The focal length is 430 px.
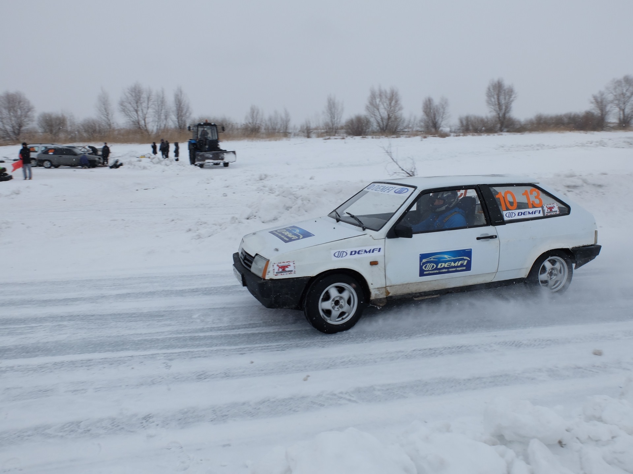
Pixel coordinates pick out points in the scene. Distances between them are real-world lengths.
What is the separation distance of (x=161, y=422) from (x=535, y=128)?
5103 centimetres

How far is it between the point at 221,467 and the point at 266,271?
6.53 feet

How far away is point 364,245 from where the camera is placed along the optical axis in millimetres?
4539

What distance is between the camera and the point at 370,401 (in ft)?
11.0

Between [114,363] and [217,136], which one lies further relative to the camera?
[217,136]

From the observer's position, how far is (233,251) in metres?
8.20

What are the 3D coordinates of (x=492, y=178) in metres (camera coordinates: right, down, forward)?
(2.21, -0.73, 5.43)

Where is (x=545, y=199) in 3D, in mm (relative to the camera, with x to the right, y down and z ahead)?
(2858, -472, 5410)

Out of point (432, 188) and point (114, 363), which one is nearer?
point (114, 363)

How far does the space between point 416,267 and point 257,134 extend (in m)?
45.7

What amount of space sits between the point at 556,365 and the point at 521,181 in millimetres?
2441

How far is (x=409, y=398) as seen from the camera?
3400 mm

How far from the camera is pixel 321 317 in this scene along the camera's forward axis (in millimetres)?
4477

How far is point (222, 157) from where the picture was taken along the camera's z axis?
969 inches

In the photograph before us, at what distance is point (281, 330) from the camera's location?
4730mm

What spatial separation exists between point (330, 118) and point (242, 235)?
6226 centimetres

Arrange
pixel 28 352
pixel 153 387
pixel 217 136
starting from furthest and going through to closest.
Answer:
pixel 217 136 > pixel 28 352 > pixel 153 387

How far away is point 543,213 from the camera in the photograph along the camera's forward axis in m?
5.32

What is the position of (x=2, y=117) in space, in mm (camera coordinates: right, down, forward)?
(-48110, -18360, 66312)

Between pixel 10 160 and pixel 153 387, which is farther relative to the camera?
pixel 10 160

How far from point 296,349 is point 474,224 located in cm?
246

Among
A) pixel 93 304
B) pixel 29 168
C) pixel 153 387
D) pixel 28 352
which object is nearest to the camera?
pixel 153 387

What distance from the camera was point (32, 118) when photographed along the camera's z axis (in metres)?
68.2
